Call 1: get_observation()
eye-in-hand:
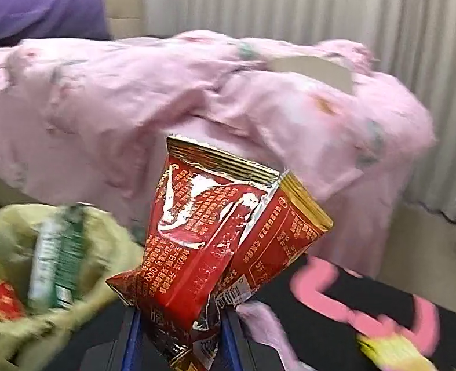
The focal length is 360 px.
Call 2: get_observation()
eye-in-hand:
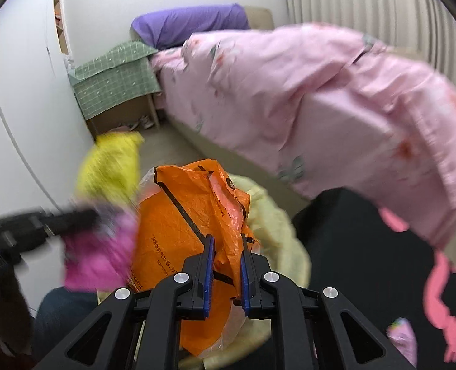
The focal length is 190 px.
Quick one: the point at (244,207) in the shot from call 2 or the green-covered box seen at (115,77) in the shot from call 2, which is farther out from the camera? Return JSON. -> {"answer": "green-covered box seen at (115,77) in the shot from call 2"}
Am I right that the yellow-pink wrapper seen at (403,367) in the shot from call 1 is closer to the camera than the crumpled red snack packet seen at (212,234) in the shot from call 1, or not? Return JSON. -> {"answer": false}
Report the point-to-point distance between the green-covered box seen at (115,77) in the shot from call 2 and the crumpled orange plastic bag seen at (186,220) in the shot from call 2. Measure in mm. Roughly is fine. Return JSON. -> {"answer_mm": 1468}
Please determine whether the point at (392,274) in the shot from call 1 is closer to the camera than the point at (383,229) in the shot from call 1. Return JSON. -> {"answer": false}
